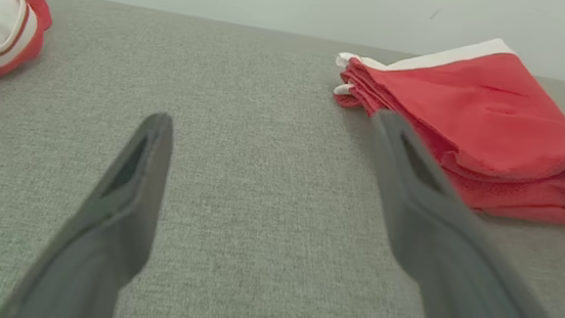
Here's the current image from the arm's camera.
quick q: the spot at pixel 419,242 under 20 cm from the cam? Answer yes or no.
Yes.
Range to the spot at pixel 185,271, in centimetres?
22.3
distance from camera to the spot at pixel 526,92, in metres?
0.350
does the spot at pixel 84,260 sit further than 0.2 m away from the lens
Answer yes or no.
No.
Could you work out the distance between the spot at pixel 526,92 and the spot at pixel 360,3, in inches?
12.7
